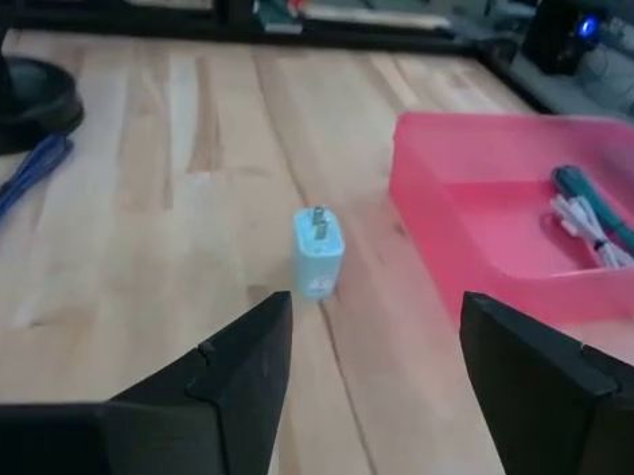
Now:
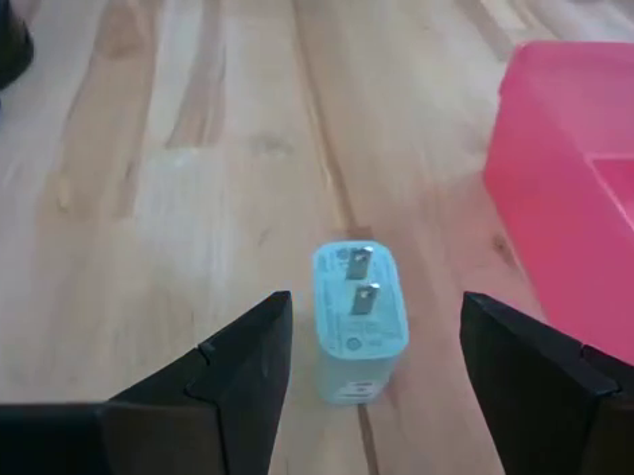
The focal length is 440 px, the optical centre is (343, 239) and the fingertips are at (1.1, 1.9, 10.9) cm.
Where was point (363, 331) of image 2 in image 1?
[322, 245]
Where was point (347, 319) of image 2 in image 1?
[314, 241]
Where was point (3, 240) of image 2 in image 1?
[94, 224]
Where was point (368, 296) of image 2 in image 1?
[323, 229]
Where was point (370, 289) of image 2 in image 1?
[324, 224]
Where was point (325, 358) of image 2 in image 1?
[303, 259]
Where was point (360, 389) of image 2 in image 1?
[320, 284]
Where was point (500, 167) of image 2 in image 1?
[397, 186]
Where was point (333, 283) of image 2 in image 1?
[305, 226]
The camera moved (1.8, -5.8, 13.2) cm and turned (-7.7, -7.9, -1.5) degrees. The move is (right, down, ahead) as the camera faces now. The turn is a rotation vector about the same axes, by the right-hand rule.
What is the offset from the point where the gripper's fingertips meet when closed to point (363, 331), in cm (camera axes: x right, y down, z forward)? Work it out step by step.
Same point in image 1: (322, 245)
Lens distortion: small
Corrected for the turn = (322, 245) rotated by (7.7, 7.9, 1.5) degrees = (384, 186)
Shift in y = 186 - 331 = -145 px
Pixels from centre = 186 - 239 = -53 px
Depth = (focal length * move down - pixels from centre * move ahead) / shift = (440 * (-5.8) - (-53) * 13.2) / (-145) = (-2552 - (-699.6)) / (-145) = -1852.4 / (-145) = 12.8 cm
Right of the camera = (x - centre x) * depth / focal length = (363 - 343) * 12.8 / 440 = 0.6 cm
Down from the camera = (y - centre y) * depth / focal length = (331 - 239) * 12.8 / 440 = 2.7 cm
Offset = (right, down, depth) - fingertips = (0.6, 2.7, 12.8) - (1.1, 1.9, 10.9) = (-0.5, 0.8, 1.9) cm
Is that point where the fingertips would close? maybe
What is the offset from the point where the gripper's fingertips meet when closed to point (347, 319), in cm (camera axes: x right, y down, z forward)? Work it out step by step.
Same point in image 1: (314, 241)
Lens distortion: small
Corrected for the turn = (314, 241) rotated by (7.7, 7.9, 1.5) degrees = (376, 181)
Shift in y = 181 - 319 = -138 px
Pixels from centre = 181 - 239 = -58 px
Depth = (focal length * move down - pixels from centre * move ahead) / shift = (440 * (-5.8) - (-58) * 13.2) / (-138) = (-2552 - (-765.6)) / (-138) = -1786.4 / (-138) = 12.9 cm
Right of the camera = (x - centre x) * depth / focal length = (347 - 343) * 12.9 / 440 = 0.1 cm
Down from the camera = (y - centre y) * depth / focal length = (319 - 239) * 12.9 / 440 = 2.3 cm
Offset = (right, down, depth) - fingertips = (0.1, 2.3, 12.9) - (1.1, 1.9, 10.9) = (-1.0, 0.4, 2.0) cm
Is that point where the fingertips would close? no
